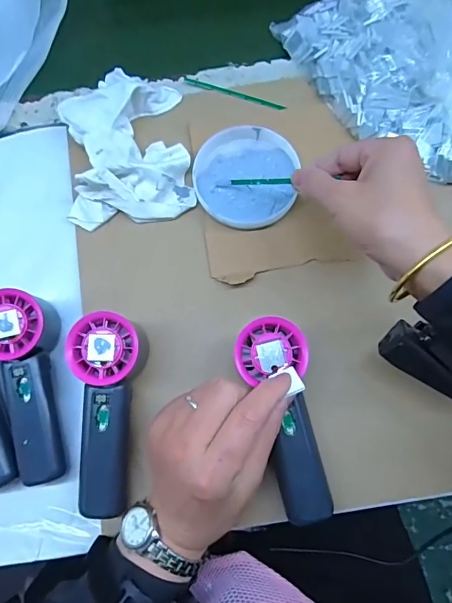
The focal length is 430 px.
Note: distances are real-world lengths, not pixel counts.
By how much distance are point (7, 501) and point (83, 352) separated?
14.8cm

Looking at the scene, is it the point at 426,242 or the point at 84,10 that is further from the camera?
the point at 84,10

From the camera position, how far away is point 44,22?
0.480 meters

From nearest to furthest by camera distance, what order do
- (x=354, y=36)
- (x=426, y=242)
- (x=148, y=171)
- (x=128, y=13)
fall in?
1. (x=426, y=242)
2. (x=148, y=171)
3. (x=354, y=36)
4. (x=128, y=13)

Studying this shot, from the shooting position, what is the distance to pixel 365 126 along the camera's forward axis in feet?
1.359

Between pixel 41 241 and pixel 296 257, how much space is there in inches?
9.66

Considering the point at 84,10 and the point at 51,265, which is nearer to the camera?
the point at 51,265

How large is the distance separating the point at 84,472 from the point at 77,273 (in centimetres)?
17.7

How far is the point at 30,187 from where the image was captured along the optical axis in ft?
1.390

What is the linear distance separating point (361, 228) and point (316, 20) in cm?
31.0

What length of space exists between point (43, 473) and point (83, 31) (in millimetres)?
460

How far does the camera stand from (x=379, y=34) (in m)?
0.428

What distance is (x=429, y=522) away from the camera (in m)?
1.002

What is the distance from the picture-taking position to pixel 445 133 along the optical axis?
39.8 cm

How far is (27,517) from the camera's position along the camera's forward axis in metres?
0.354

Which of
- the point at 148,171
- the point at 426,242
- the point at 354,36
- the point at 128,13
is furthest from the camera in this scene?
the point at 128,13

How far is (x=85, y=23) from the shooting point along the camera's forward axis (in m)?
0.480

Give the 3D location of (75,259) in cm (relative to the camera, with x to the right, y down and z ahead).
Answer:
(-14.3, -4.0, 40.6)

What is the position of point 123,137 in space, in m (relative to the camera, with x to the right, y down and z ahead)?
(-0.101, -0.162, 0.420)

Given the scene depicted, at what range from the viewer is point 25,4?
1.568ft

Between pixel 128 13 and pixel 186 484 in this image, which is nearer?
pixel 186 484

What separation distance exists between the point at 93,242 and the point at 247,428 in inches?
9.32

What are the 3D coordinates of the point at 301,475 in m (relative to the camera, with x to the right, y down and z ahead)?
(0.058, 0.133, 0.327)
